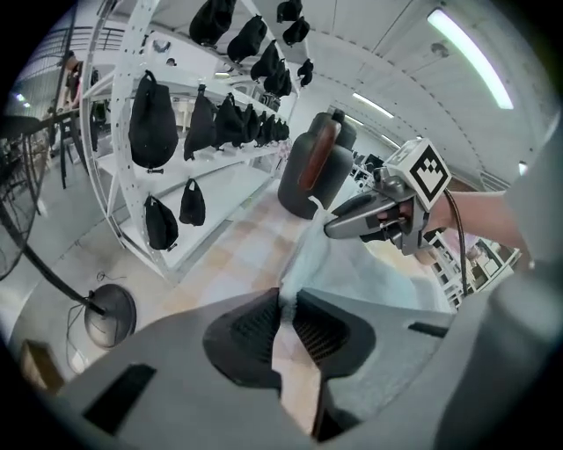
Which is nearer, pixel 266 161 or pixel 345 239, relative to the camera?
pixel 345 239

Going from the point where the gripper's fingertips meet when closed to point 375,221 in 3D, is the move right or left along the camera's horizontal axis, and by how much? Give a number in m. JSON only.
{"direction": "right", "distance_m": 0.118}

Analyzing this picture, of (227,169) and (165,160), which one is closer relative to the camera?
(165,160)

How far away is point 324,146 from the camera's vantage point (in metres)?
0.167

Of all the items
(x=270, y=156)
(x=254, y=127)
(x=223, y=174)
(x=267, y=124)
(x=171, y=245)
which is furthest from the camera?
(x=270, y=156)

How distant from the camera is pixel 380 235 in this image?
0.655 feet

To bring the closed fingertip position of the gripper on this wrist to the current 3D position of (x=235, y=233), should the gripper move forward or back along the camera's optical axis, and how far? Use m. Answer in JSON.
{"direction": "forward", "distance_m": 0.097}

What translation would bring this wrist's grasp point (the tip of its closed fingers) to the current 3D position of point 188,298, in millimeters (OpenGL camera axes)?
(-111, -29, -6)

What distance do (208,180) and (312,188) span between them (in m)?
1.494

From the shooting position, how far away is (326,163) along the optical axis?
221 mm

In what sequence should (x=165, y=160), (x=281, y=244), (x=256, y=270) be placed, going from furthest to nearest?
1. (x=165, y=160)
2. (x=281, y=244)
3. (x=256, y=270)

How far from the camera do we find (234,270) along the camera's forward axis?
16.1cm

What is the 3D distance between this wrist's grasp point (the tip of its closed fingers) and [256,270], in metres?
0.077

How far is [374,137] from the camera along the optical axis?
419.2 centimetres

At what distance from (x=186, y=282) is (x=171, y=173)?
0.487m

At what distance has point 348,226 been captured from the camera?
0.579ft

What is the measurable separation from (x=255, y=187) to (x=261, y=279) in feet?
5.158

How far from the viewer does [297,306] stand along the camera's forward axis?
95mm

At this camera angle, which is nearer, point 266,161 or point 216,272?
point 216,272

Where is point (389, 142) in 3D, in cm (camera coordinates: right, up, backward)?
(423.7, 319.6, -396.7)

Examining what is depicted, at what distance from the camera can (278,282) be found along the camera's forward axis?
16.8 cm

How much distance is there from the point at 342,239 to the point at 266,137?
1161 millimetres

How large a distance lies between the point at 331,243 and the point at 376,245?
0.253 m

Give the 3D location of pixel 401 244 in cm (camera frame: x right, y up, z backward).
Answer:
(18.8, -3.5, -16.8)

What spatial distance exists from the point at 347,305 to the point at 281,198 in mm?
260

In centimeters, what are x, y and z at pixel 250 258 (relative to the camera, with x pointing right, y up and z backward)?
(-4.6, -5.1, -18.2)

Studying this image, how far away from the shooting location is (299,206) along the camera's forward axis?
28.6 centimetres
